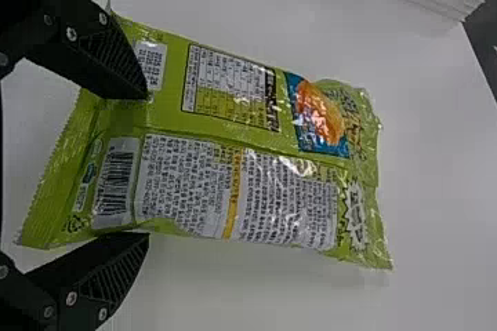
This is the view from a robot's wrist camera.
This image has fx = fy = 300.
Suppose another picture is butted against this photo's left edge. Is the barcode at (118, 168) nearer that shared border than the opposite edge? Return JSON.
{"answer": "yes"}
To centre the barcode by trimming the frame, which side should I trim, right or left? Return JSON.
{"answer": "right"}
